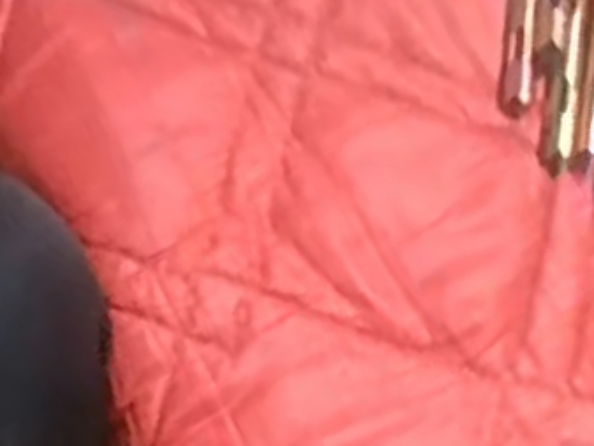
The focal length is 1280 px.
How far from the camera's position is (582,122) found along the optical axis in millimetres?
454

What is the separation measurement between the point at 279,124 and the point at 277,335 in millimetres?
78

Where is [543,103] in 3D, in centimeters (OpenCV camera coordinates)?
(8.6, -4.1, 45.7)

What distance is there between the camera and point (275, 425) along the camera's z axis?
0.392 meters

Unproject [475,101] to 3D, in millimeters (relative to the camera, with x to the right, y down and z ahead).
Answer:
(62, -42, 457)

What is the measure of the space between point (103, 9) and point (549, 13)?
0.157m

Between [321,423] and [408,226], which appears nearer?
[321,423]

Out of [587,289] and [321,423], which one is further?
[587,289]

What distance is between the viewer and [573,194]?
17.58 inches

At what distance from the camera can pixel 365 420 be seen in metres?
0.399

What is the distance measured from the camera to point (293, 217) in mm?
430

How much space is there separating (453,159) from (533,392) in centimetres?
8.5

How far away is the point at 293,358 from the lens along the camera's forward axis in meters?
0.406

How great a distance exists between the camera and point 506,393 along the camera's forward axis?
0.416 metres

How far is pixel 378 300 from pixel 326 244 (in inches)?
1.00

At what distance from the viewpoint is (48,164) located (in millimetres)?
421

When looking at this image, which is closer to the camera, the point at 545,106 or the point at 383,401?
the point at 383,401

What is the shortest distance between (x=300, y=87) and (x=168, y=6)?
0.055 meters

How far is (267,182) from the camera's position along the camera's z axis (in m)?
0.434

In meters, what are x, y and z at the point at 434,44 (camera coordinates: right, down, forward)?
(0.048, -0.062, 0.459)

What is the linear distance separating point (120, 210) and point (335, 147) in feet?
0.259
